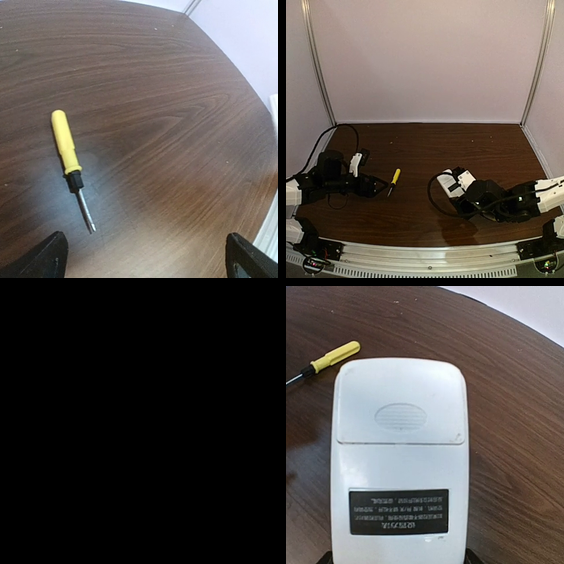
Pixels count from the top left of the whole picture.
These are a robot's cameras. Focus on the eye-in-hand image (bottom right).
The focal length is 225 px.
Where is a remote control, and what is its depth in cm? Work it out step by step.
Location: (399, 484)
Endpoints: (330, 480), (468, 480)
Apparent span = 468 − 330 = 138 px
Actual span ≈ 5.1 cm
Depth = focal length × actual span / apparent span = 225 × 5.1 / 138 = 8.3 cm
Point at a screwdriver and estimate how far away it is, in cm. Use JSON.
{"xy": [328, 357], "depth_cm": 29.6}
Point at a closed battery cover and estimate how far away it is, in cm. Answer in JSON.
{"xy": [399, 405], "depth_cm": 8.0}
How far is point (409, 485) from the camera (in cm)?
7.8
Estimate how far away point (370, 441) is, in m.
0.079
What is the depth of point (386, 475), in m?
0.078
